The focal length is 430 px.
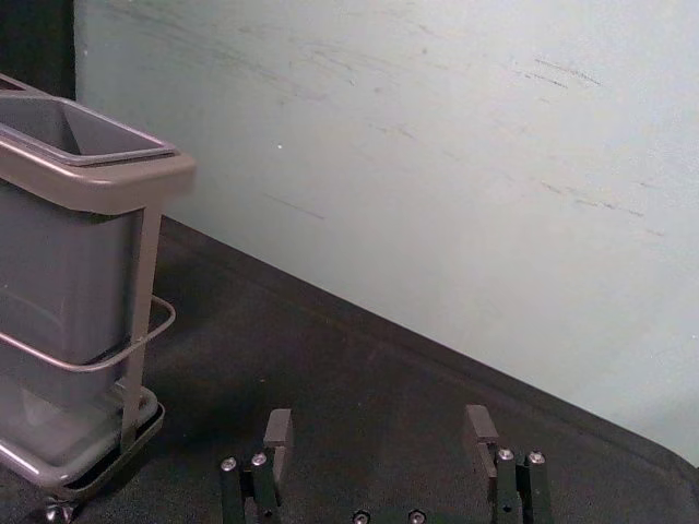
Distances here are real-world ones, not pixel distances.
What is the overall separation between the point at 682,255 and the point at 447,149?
0.358 metres

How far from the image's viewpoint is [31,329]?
0.571 ft

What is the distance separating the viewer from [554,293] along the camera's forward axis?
2.175 ft

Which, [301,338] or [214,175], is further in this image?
[214,175]

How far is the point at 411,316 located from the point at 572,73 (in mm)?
435

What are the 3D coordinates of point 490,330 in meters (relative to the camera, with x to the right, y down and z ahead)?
(0.237, 0.112, 0.717)

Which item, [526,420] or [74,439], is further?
[526,420]

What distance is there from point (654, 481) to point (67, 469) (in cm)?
40.9

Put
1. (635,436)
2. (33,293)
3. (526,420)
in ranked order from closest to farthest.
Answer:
1. (33,293)
2. (526,420)
3. (635,436)

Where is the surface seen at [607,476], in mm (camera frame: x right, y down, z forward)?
(202, 166, 331)

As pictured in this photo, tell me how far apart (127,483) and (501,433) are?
0.263 meters

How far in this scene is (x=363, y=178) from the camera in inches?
27.39

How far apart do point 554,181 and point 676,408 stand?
411 mm

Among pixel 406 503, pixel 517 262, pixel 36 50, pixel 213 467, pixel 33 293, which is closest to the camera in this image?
pixel 33 293

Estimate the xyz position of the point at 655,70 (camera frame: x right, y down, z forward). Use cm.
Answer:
(38.3, -24.1, 53.2)

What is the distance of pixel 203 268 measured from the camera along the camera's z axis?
0.409 meters

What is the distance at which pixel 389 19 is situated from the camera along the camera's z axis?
0.603 meters

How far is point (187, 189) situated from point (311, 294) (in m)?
0.260

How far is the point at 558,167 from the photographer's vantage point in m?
0.603

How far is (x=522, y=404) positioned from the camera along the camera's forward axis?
14.76 inches

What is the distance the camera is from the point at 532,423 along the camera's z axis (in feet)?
1.174

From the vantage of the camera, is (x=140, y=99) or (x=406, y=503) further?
(x=140, y=99)

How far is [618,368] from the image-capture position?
671mm
